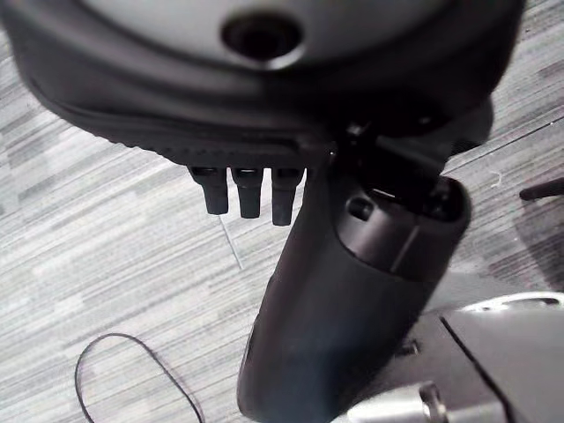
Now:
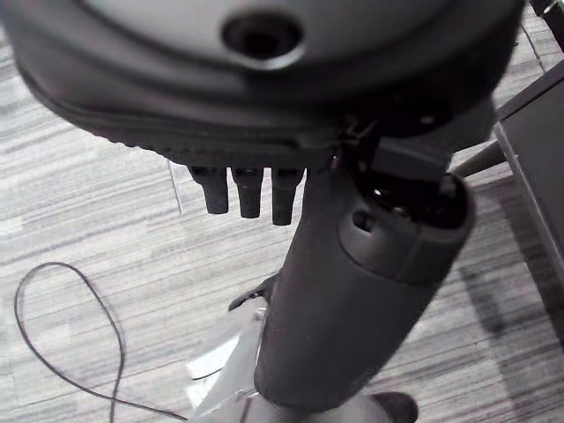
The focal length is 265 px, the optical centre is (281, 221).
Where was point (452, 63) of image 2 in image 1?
on the gripper
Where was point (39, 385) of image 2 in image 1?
out of view
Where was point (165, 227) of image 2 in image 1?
moved
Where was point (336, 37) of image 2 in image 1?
on the gripper
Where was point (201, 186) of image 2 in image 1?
moved
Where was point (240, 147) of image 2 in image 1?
on the gripper
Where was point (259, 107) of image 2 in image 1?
on the gripper
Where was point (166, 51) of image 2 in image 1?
on the gripper
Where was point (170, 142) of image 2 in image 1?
on the gripper
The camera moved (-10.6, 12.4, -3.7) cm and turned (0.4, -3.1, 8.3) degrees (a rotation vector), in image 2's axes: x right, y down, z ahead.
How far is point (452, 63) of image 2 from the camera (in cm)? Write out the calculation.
In image 1: it moves with the camera, so can't triangulate
Depth by eye ≈ 4.4 cm
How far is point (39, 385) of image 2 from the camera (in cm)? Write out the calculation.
In image 1: out of view, so can't triangulate
Depth by eye ≈ 55.3 cm
